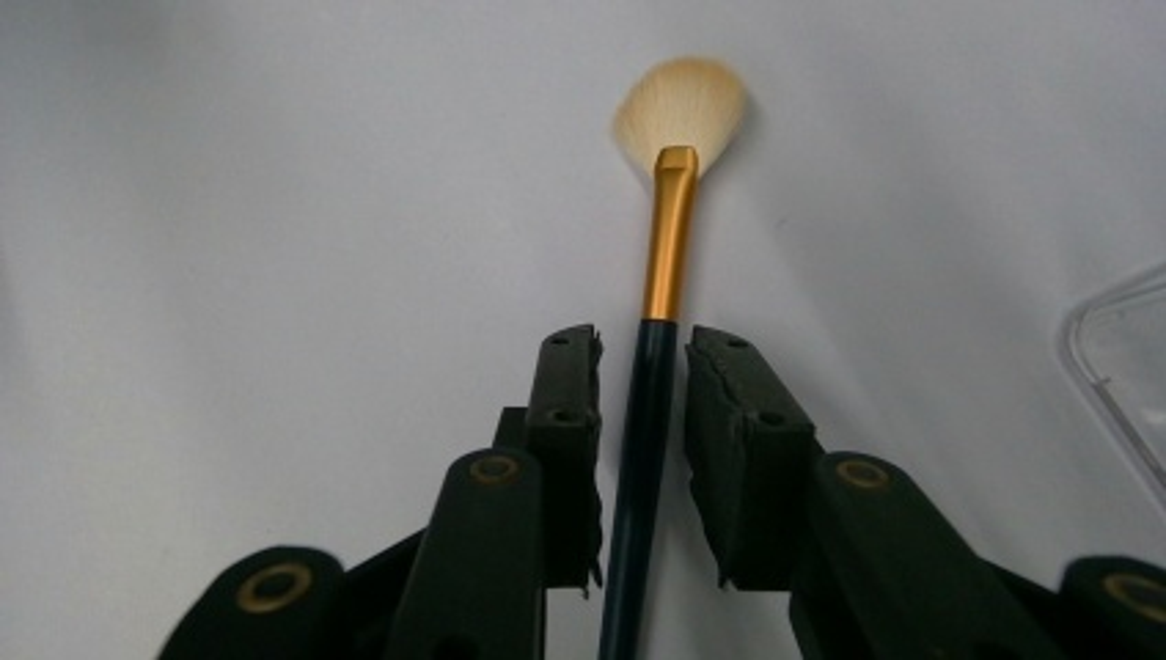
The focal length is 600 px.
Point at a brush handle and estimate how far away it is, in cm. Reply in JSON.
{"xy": [650, 397], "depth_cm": 10.1}
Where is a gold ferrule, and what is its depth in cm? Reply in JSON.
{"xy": [677, 171], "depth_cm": 11.6}
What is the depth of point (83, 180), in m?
0.144
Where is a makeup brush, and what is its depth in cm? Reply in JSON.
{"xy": [677, 116], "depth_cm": 11.8}
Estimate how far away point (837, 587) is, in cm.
6.1
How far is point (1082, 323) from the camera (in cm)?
10.5
